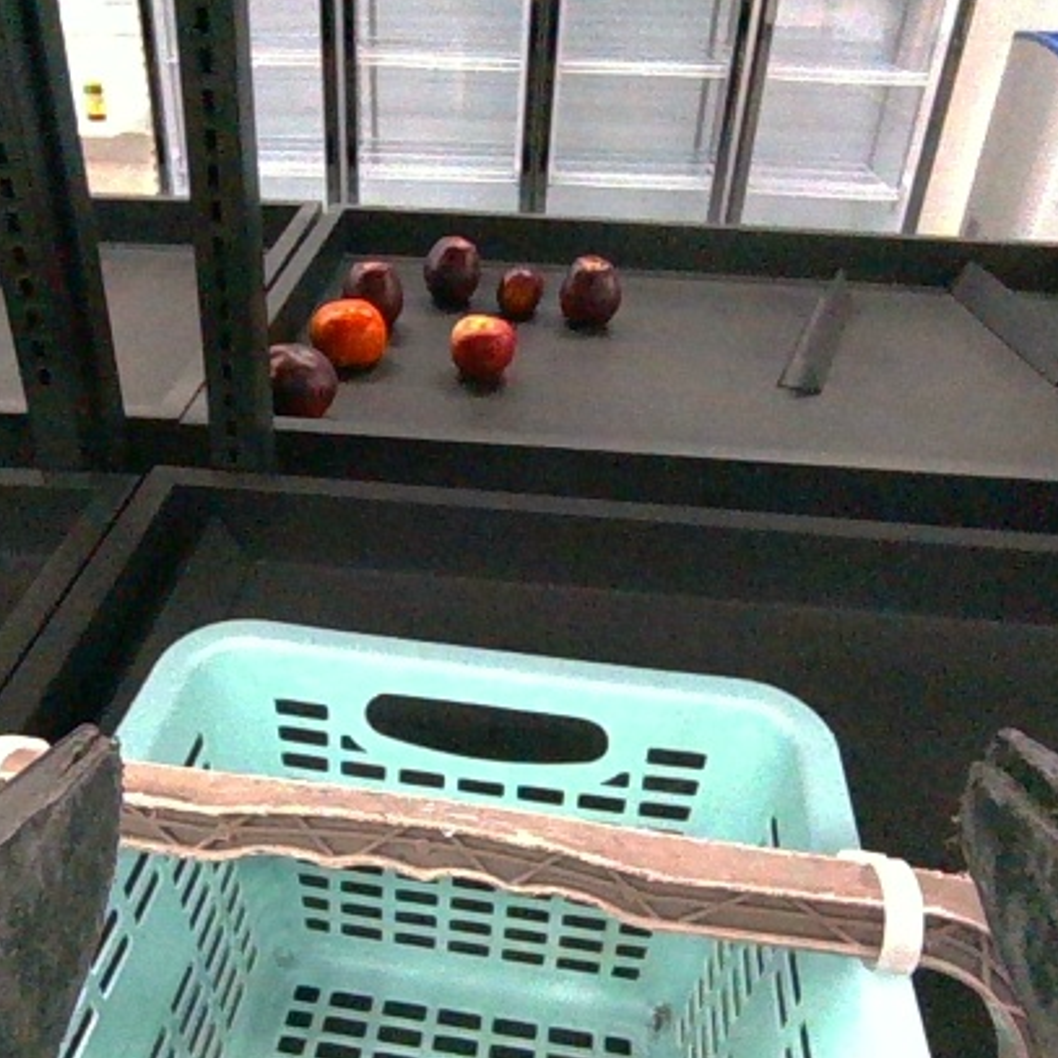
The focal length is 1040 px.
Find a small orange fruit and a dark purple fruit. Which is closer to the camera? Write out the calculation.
Small orange fruit: at (349, 331), depth: about 117.5 cm
Dark purple fruit: at (453, 261), depth: about 137.5 cm
Depths: 117.5 < 137.5
Closer to the camera: small orange fruit
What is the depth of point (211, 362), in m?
0.81
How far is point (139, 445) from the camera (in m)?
0.93
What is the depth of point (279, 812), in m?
0.24
